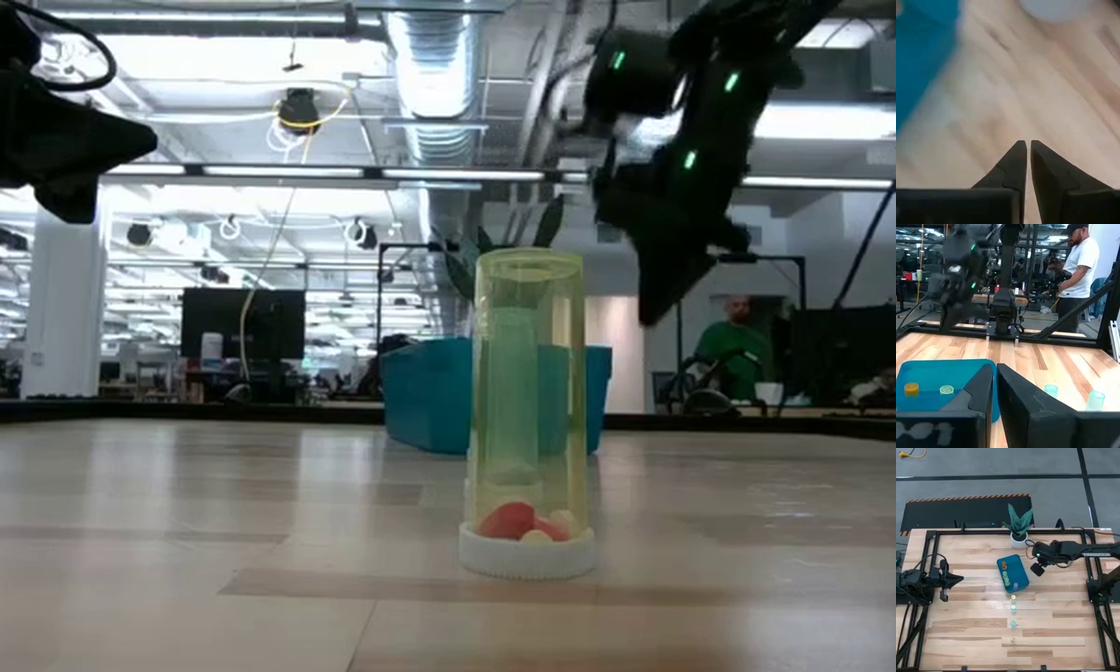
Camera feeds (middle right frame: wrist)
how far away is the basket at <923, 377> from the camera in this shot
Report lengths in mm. 389 mm
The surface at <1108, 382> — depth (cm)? 55.0 cm
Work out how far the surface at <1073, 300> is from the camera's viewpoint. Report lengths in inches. 82.2 in
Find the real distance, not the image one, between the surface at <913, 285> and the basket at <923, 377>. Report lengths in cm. 387.0 cm
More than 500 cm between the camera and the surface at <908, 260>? no
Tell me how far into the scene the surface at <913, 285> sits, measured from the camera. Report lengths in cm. 371.2 cm
